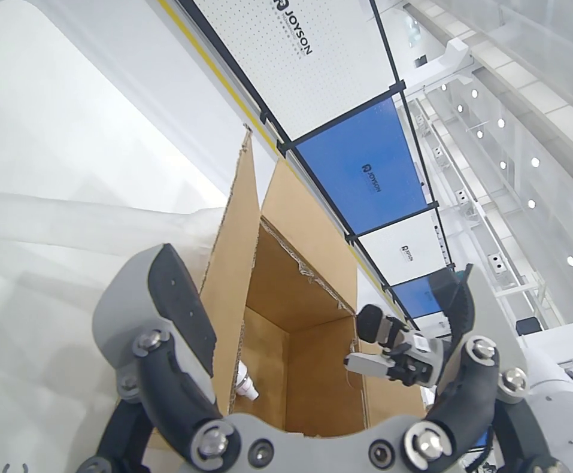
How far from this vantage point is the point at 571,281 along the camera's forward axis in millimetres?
4787

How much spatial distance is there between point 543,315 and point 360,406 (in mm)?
6947

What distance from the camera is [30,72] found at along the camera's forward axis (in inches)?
14.07

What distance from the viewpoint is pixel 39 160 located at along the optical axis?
33.4 cm

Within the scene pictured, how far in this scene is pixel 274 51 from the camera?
2.140 metres

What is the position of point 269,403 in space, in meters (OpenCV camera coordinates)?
(-0.029, 0.282, 0.467)

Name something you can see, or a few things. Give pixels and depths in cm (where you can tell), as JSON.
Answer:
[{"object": "small C-shaped ring", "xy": [12, 472]}, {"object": "box", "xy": [308, 276], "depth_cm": 44.5}]

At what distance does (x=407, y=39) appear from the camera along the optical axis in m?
6.115

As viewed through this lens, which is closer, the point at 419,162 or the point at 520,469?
the point at 520,469

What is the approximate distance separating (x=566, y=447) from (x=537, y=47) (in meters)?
6.929

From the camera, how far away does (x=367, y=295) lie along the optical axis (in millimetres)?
3526

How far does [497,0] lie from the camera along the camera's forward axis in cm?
487.8

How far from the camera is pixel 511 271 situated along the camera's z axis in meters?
5.544

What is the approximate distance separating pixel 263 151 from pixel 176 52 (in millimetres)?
848

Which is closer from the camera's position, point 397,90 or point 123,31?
point 123,31

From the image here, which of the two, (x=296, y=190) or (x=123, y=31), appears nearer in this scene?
(x=296, y=190)

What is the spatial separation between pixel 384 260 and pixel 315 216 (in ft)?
11.867

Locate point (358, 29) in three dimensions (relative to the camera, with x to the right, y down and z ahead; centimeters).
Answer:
(48.9, -143.5, 196.0)
